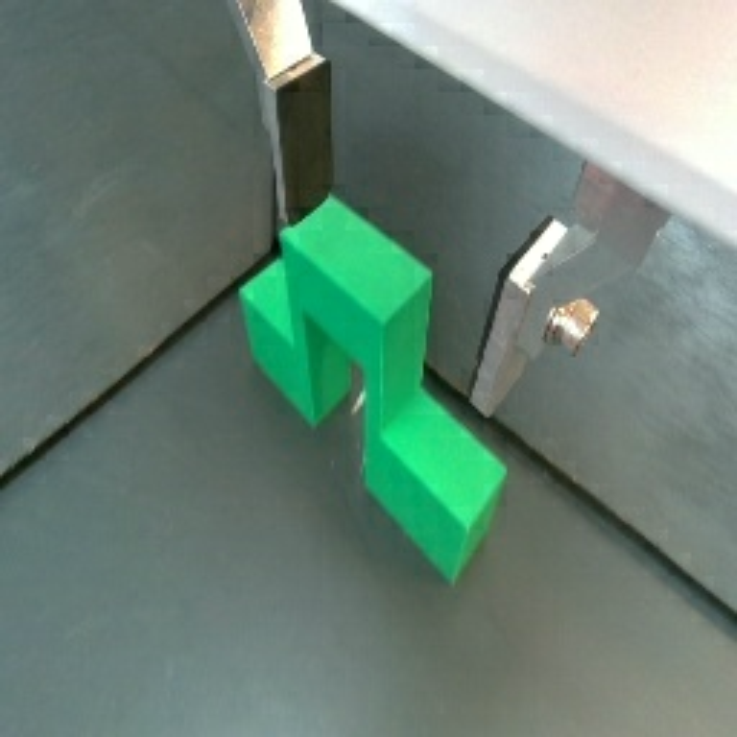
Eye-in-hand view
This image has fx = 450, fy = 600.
Q: Which is nearer in depth, the surface at (318, 675) or the surface at (341, 61)?
A: The surface at (318, 675), by the look of it.
Q: Which is nearer in depth, the surface at (116, 626) or the surface at (165, 277)?
A: The surface at (116, 626), by the look of it.
Q: Which is nearer in depth, the surface at (225, 338) or the surface at (67, 441)?
A: The surface at (67, 441), by the look of it.
Q: Guess how far the surface at (139, 122) is from the lens. I need it in m.
A: Roughly 0.285 m.
Q: Find the real distance, not the image one, between the surface at (225, 338) and the surface at (116, 626). I need it in m.
A: They're about 0.144 m apart.
Q: How far from the surface at (318, 675) is the surface at (139, 122) in m?
A: About 0.266 m apart.
Q: What distance is there between the surface at (341, 61) and the surface at (67, 441) in m?
A: It's about 0.249 m.
